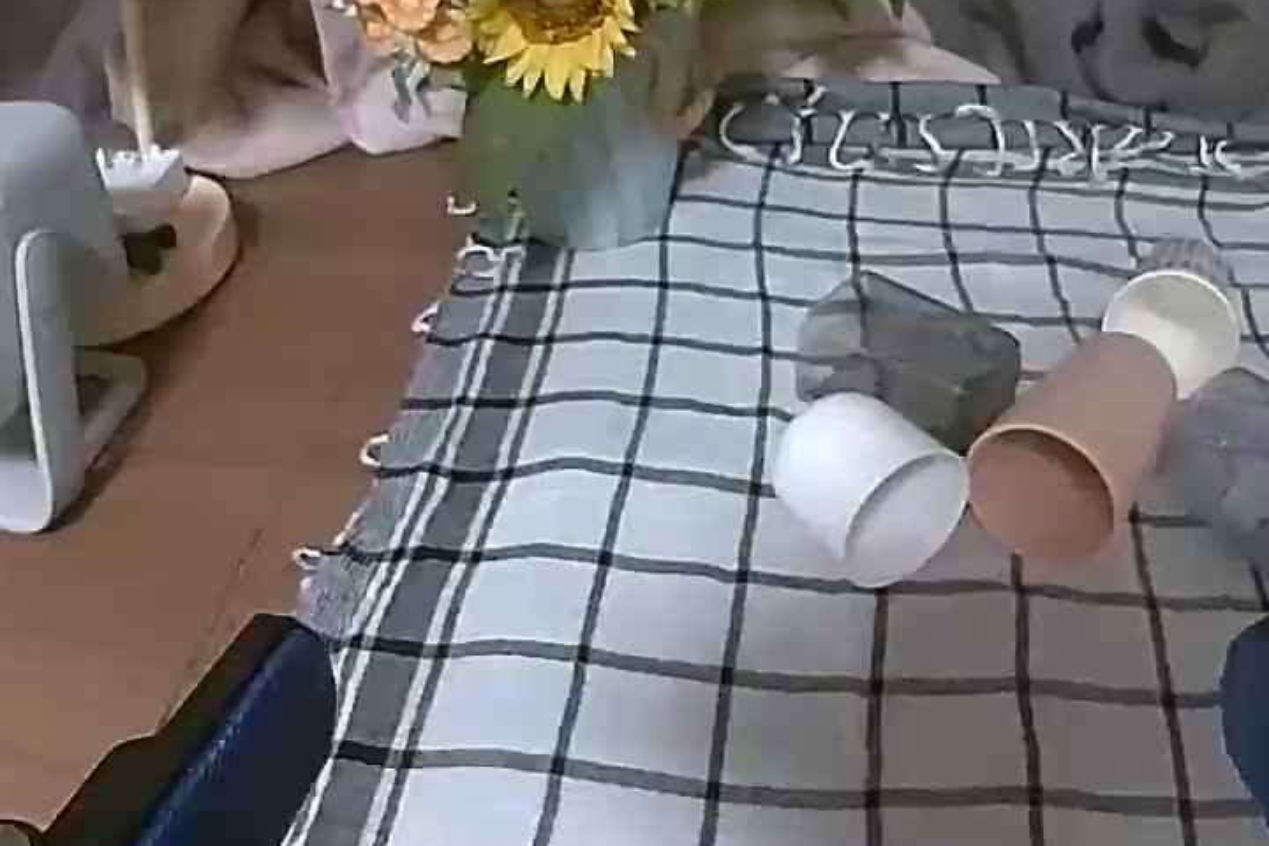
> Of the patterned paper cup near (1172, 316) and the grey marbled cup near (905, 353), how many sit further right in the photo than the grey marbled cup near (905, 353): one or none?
one
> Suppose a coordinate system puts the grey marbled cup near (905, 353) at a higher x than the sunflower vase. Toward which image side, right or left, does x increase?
right
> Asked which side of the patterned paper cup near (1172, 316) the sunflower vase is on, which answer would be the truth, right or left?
left
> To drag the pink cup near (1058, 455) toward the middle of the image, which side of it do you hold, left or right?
left
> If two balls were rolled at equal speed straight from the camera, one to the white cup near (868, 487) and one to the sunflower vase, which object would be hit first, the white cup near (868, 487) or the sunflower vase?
the white cup
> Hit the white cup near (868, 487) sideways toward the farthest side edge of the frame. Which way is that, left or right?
left
